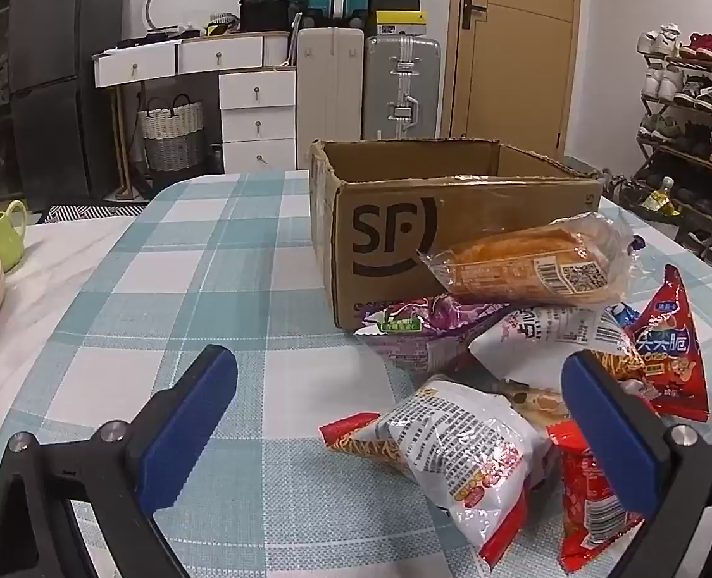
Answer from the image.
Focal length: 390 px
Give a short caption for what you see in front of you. Packaged snacks beside a cardboard box
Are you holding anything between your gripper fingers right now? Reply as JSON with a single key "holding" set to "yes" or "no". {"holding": "no"}
For this image, is the red triangular packet at (669, 348) less than 10 centimeters away from the camera? Reply YES or NO. NO
How far into the scene is the open cardboard box at (461, 221), counting from the camera? 28.7 centimeters
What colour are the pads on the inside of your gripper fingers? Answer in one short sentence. The pads on my gripper fingers are blue.
What's the range from the camera to the white-and-red packet at (461, 449)? 17.5 centimeters
